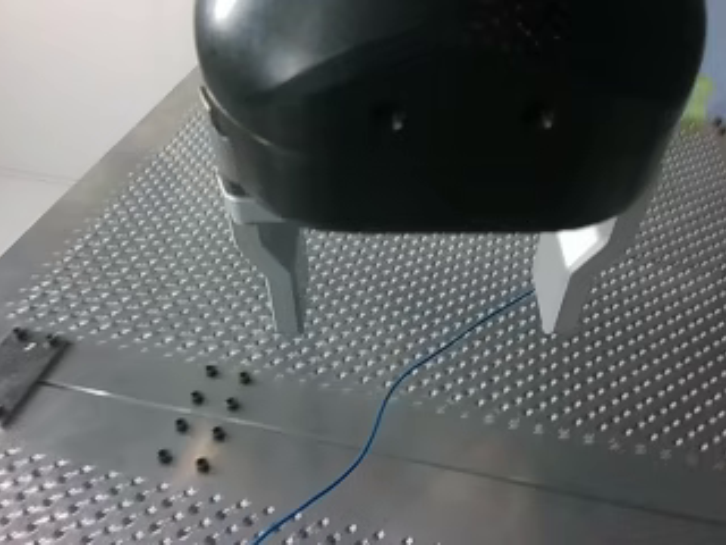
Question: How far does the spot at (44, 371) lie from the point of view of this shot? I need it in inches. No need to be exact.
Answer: It's about 23 inches away.

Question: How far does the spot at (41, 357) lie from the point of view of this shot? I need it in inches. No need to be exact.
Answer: It's about 23 inches away.

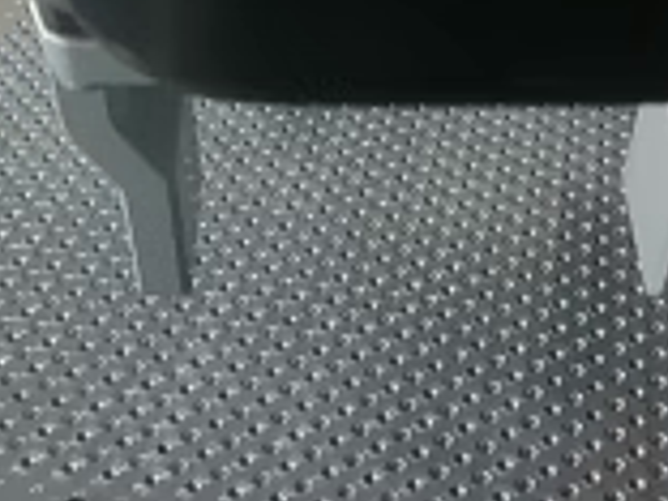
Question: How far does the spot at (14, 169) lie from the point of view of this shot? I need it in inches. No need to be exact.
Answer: It's about 31 inches away.

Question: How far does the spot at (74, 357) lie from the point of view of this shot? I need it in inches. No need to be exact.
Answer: It's about 26 inches away.

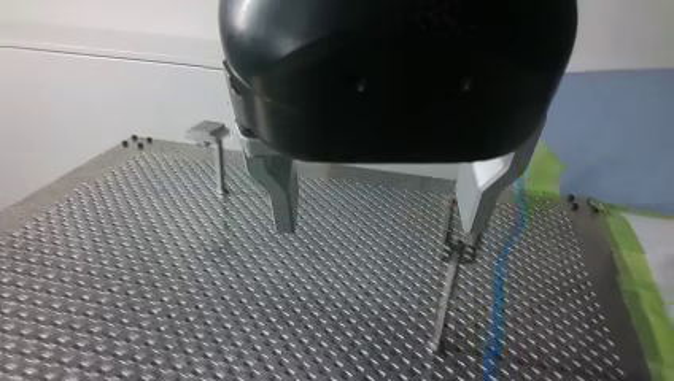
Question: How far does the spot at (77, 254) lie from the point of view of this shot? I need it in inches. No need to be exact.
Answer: It's about 23 inches away.

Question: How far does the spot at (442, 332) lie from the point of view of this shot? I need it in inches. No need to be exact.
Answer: It's about 18 inches away.

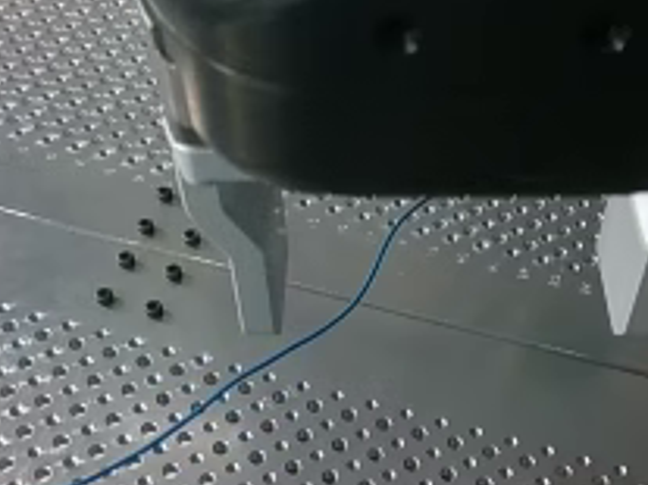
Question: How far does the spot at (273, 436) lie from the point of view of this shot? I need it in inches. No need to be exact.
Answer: It's about 20 inches away.

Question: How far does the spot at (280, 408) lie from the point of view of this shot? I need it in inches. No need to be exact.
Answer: It's about 21 inches away.

